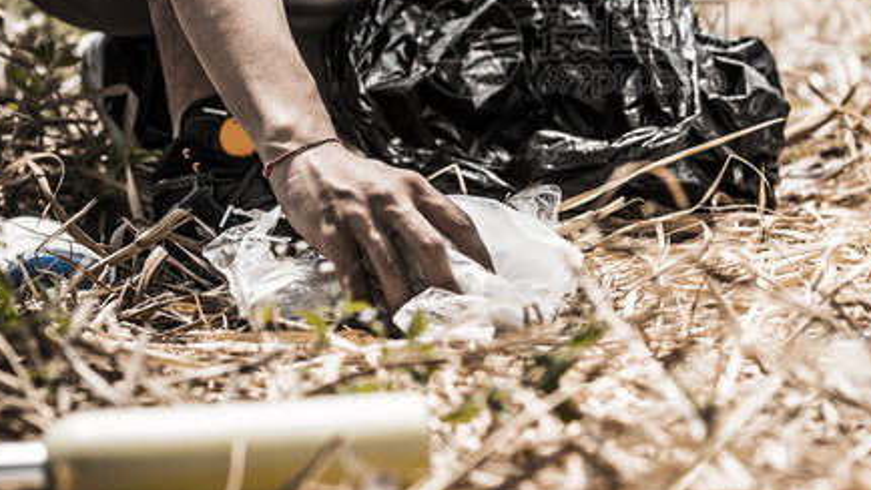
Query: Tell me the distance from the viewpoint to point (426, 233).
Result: Around 101.5 centimetres.
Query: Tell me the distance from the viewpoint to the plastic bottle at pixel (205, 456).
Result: Around 83.2 centimetres.
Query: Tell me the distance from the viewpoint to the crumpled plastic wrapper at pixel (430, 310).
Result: Around 102.9 centimetres.
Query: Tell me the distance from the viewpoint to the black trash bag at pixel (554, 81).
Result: Around 137.2 centimetres.
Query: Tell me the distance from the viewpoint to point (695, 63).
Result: Around 138.2 centimetres.
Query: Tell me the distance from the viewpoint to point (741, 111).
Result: Around 135.5 centimetres.
